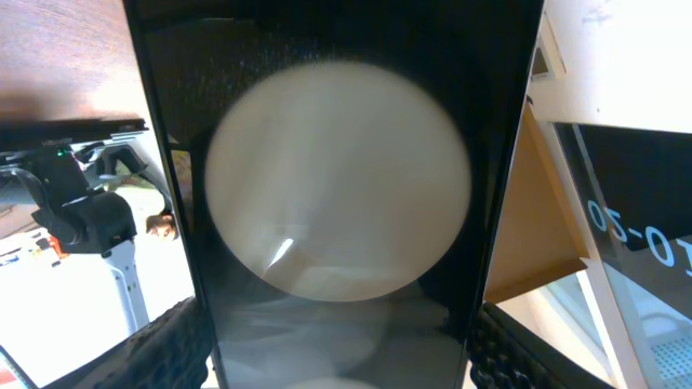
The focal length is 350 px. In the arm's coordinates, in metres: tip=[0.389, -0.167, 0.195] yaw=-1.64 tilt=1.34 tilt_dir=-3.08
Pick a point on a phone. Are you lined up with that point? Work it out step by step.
Phone: at (335, 195)
Spot straight below the gripper: (343, 319)
Error right in the image ~ 0.016 m (measured parallel to the ground, though from here the point appears left of the landing spot)
Error up in the image ~ 0.011 m
Image right, in the arm's axes = (cos(yaw), sin(yaw)) = (cos(-1.64), sin(-1.64)) = (-0.069, -0.998)
Image up, in the arm's axes = (-sin(yaw), cos(yaw)) = (0.998, -0.069)
Move = error right * image right + error up * image up = 0.016 * (-0.069, -0.998) + 0.011 * (0.998, -0.069) = (0.010, -0.017) m
Goal = tip + move = (0.389, -0.167) + (0.010, -0.017) = (0.399, -0.184) m
Distance to move = sqrt(0.010**2 + (-0.017)**2) = 0.01972 m
Lined up (within 0.02 m)? 0.01972 < 0.02, so yes
